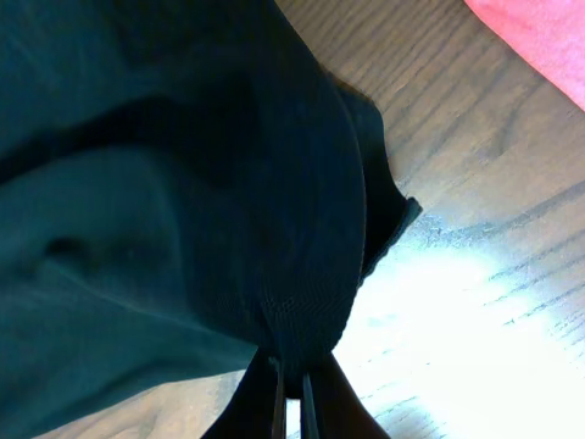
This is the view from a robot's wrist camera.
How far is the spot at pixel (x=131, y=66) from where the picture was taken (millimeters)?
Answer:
Close to 199 mm.
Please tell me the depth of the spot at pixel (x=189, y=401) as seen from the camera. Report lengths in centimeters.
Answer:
Maybe 25.8 cm.
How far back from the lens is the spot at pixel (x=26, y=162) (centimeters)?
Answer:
About 21.9 cm.
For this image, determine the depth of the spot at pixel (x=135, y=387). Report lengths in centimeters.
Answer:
25.7 cm or so.
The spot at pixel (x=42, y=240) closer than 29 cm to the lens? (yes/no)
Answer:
Yes.
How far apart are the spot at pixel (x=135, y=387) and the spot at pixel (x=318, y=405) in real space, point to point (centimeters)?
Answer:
approx 23.7 cm
